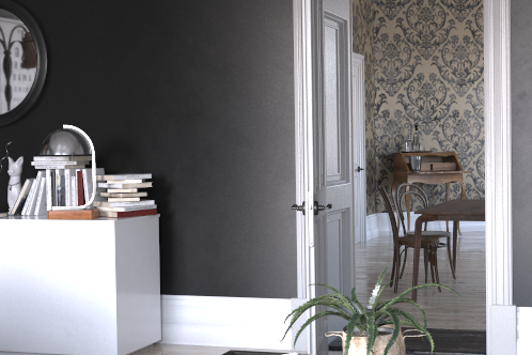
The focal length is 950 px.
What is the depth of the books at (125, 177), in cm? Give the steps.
Endpoints: (98, 178), (152, 177)
True span ≈ 35.4 cm
Apparent span = √((152 - 98)² + (178 - 177)²) = 54 px
Distance = focal length × true span / apparent span = 950 × 35.4 / 54 = 622.8 cm
